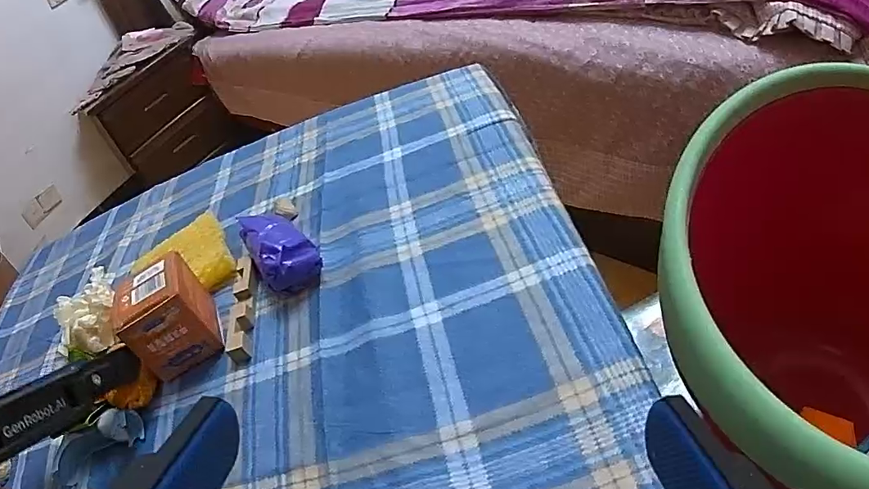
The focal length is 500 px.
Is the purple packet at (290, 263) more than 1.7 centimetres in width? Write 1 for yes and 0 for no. 1
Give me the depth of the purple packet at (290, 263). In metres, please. Around 0.259 metres.
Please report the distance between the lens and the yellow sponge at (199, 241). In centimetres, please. Around 31.8 centimetres.
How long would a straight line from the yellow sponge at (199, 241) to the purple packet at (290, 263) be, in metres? Around 0.106 metres.
